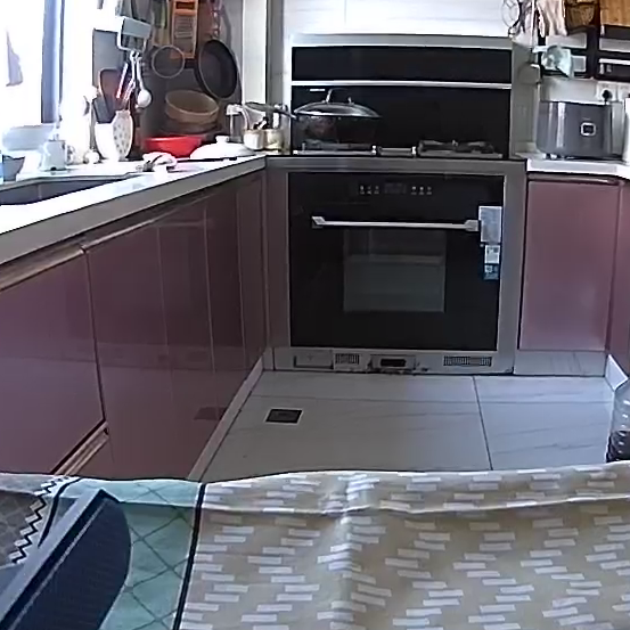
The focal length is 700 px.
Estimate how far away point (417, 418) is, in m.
2.196
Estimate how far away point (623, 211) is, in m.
2.371
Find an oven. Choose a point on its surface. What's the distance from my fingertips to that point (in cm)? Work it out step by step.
Where the fingertips would meet: pixel (409, 474), depth ≈ 13.1 cm
Oven: pixel (397, 270), depth ≈ 248.1 cm
Ahead = object depth − fingertip depth = 248.1 − 13.1 = 235.0 cm
Right of the fingertips ≈ -5.0 cm
Down from the fingertips ≈ -10.7 cm
Straight-line distance = √(ahead² + right² + down²) = √(235.0² + (-5.0)² + (-10.7)²) = 235.3 cm
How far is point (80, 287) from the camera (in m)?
1.042
